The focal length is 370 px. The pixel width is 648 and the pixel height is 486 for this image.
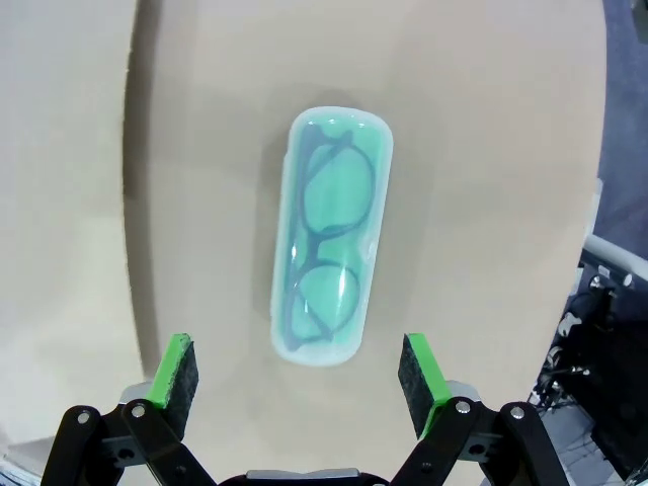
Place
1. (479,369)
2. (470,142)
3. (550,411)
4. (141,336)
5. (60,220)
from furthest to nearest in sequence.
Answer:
(550,411) > (479,369) > (141,336) > (470,142) > (60,220)

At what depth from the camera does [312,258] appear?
22.3 centimetres

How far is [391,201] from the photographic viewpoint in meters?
0.23

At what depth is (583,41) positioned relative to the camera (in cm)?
20.3

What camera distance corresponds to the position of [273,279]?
0.24m

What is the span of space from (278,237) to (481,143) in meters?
0.15

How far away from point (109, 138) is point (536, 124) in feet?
0.92

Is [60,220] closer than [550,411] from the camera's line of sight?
Yes

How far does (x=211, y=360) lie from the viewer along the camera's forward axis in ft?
0.85

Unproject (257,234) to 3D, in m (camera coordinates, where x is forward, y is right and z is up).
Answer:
(0.234, -0.043, 0.010)

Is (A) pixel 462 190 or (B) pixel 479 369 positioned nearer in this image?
(A) pixel 462 190

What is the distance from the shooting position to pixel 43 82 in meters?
0.14

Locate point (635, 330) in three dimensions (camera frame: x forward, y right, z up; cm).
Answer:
(111.7, 130.6, -34.0)

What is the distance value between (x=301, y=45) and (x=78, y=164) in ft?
0.49

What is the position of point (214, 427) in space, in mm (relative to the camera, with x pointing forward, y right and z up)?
(283, -96, -154)

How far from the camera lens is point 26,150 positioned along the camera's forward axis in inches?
5.84

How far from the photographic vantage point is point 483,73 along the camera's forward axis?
21.0 centimetres

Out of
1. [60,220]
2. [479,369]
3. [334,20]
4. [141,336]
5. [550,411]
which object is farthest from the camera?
[550,411]

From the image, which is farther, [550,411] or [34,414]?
[550,411]

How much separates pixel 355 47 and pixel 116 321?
0.23 metres

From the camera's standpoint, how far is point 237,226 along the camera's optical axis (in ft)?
0.76

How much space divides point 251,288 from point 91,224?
0.11 metres

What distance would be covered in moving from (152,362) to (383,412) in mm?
193
